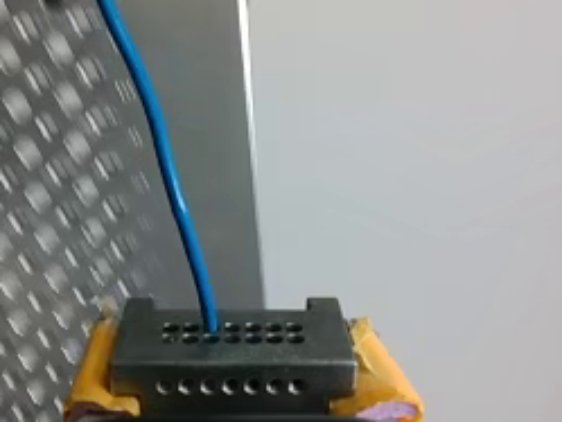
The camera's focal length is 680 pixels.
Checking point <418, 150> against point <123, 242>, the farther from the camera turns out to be point <418, 150>.
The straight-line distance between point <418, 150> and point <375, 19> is 0.070 m.
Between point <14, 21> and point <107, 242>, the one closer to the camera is point <14, 21>.
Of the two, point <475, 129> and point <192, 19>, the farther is point <475, 129>.
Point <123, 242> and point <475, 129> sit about 0.185 m from each other.
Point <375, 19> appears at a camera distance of 0.321 m.
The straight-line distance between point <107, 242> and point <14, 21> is 0.097 m.
